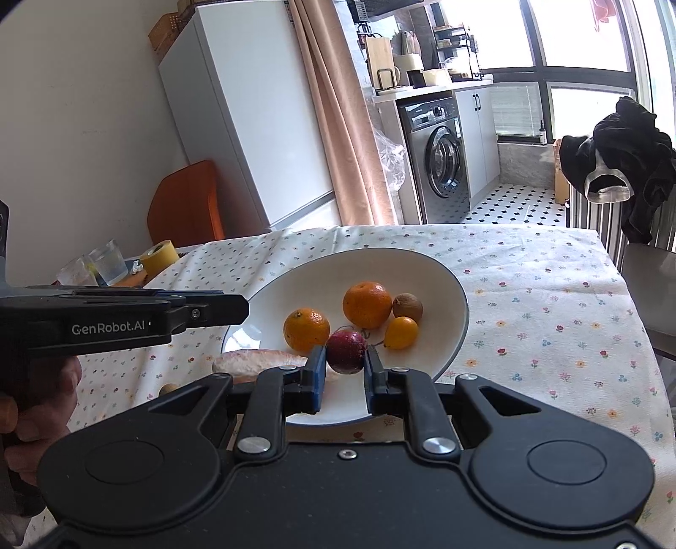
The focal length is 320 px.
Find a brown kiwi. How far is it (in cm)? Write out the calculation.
Position in the image: (407, 306)
Opposite edges: (392, 302), (423, 310)
Apparent size = sqrt((423 - 392)^2 + (310 - 302)^2) = 32 px
True size: about 2.7 cm
Depth = focal length * true size / apparent size = 320 * 2.7 / 32 = 27.0 cm
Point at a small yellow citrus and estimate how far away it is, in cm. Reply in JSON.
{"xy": [400, 333], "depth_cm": 24.2}
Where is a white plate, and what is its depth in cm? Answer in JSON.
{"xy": [444, 354], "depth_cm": 19.8}
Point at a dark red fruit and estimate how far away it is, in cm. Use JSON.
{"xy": [345, 346], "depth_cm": 13.5}
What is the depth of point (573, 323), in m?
0.214
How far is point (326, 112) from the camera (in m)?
1.107
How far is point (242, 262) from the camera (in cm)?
49.5
